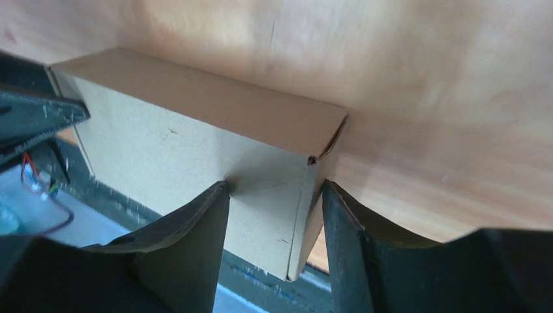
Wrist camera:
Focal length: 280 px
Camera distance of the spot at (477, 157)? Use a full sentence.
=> Measured from the camera, the spot at (477, 157) is 13.2 centimetres away.
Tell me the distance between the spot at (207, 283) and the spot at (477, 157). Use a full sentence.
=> The 3D distance between the spot at (207, 283) and the spot at (477, 157) comes to 13.3 centimetres.
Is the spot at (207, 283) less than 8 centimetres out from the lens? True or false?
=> false
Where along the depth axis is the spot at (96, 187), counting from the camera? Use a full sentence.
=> The spot at (96, 187) lies at roughly 35.6 centimetres from the camera.
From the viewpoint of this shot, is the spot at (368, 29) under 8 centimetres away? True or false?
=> false
